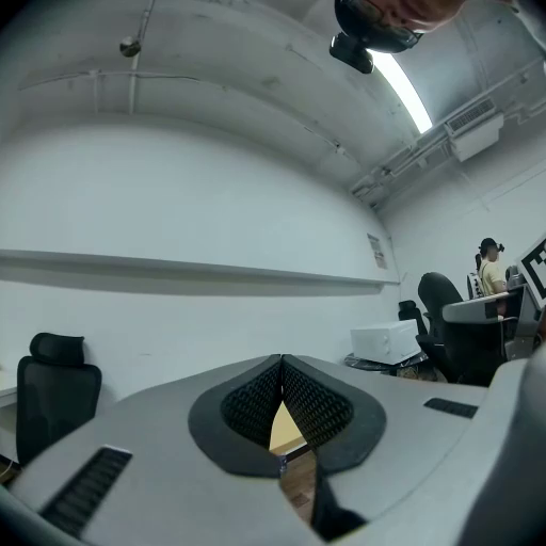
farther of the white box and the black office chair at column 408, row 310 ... the black office chair
